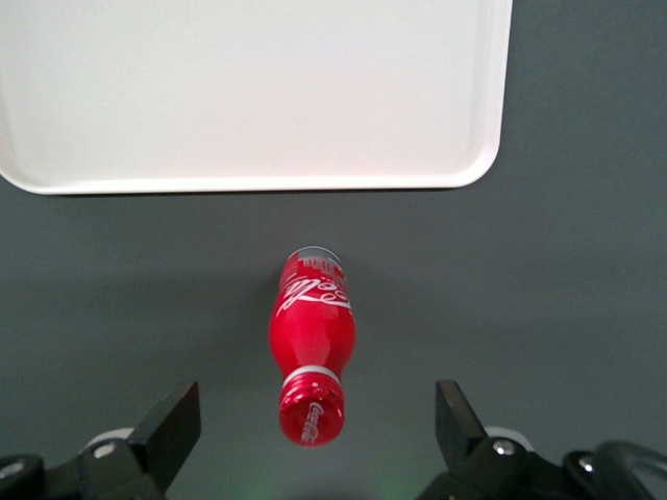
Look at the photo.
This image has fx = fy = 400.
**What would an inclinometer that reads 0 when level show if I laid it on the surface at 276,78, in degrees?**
0°

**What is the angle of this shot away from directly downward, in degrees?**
17°

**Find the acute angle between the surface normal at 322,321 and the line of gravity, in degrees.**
69°

